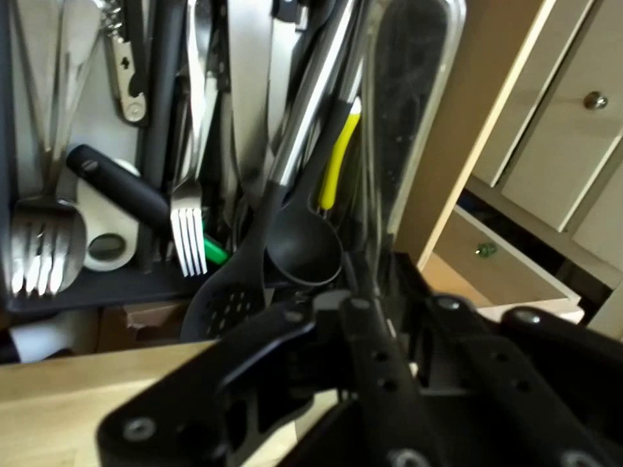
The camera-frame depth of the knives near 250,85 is 36.2 cm.
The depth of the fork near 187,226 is 38.5 cm.
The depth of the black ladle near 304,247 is 45.6 cm.
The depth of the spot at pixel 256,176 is 40.9 cm.
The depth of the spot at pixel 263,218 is 40.9 cm.
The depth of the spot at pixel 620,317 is 86.8 cm.
